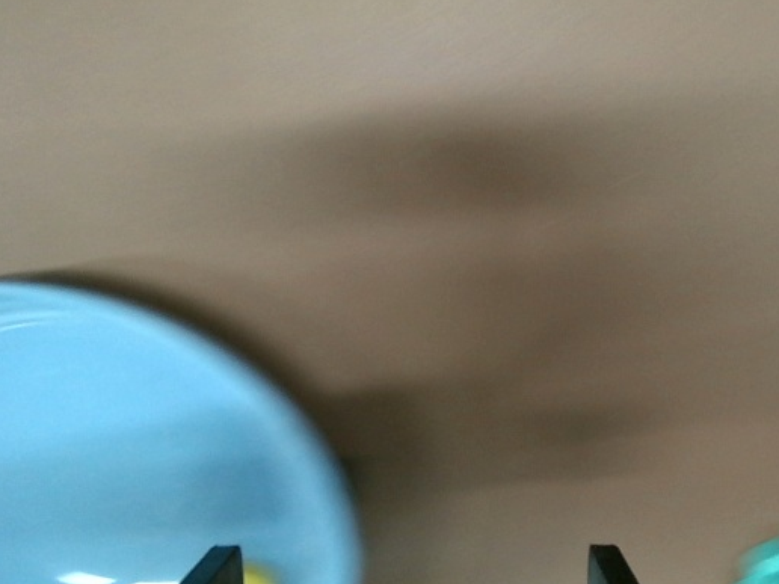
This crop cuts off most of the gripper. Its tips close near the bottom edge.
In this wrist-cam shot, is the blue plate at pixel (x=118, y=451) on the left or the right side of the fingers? It's left for the blue plate at pixel (x=118, y=451).
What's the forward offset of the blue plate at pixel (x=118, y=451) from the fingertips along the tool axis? About 2.0 inches along the axis.
